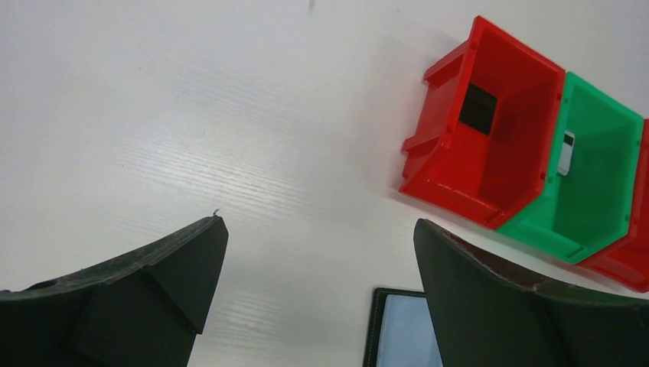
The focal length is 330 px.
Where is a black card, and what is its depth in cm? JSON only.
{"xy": [478, 109], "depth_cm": 39.5}
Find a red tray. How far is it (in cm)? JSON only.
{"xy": [443, 194], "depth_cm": 32.9}
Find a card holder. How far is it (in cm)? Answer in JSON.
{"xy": [398, 336], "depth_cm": 33.8}
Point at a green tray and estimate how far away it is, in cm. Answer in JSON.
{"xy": [582, 214], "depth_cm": 38.8}
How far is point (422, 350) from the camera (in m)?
0.343
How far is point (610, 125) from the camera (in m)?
0.386
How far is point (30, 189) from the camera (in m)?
0.260
